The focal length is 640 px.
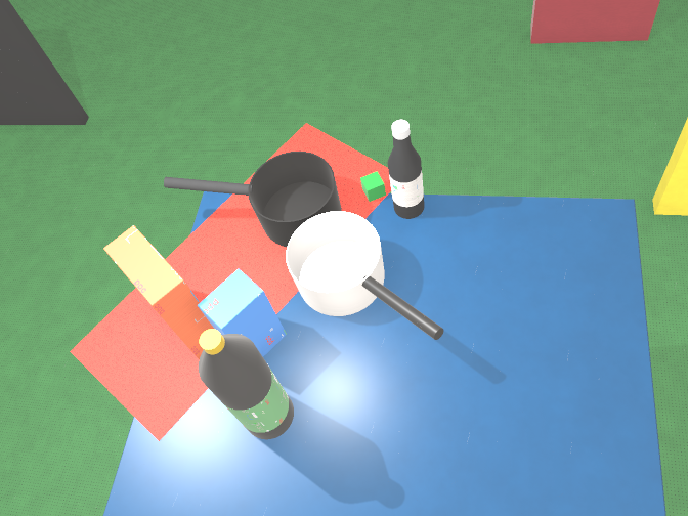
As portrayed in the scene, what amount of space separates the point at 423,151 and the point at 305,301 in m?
1.432

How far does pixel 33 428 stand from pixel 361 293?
5.080 ft

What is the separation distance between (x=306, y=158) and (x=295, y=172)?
5.4cm

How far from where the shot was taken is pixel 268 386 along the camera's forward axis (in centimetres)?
94.7

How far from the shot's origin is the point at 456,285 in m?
1.172

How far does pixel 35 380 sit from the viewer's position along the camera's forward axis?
2.216 meters

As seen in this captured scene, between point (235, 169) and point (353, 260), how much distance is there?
1475mm

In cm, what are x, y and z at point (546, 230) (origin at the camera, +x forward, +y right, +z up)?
(120.2, 37.4, 5.0)

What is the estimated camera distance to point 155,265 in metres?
1.025

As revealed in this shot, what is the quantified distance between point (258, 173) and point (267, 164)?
0.027 metres

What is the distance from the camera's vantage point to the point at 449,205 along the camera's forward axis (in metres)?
1.264

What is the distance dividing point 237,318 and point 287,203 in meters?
0.373

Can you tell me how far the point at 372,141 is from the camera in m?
2.549

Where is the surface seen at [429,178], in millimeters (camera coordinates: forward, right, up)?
(2413, 319, 296)

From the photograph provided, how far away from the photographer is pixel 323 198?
51.76 inches

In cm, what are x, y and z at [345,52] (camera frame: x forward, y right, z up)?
(284.0, 0.7, 90.5)

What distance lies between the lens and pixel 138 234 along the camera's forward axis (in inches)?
41.84

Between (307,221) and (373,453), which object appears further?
(307,221)

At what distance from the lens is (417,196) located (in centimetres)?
120.8
